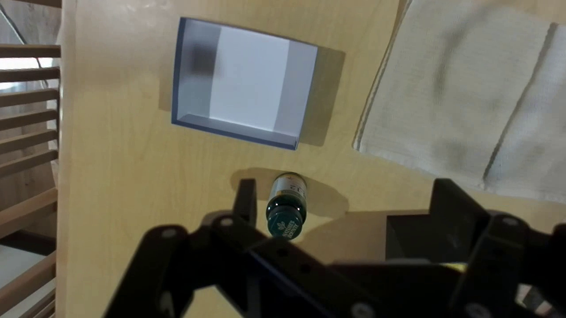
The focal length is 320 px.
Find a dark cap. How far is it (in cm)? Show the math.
Position in the image: (284, 219)
Edges: (267, 218), (301, 225)
Size in pixels = sqrt((301 - 267)**2 + (225 - 218)**2) = 35 px
Real size ~ 4.0 cm
Distance = focal length * real size / size in pixels = 320 * 4.0 / 35 = 36.6 cm
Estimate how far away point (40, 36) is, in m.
1.193
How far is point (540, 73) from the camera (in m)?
0.391
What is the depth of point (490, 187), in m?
0.446
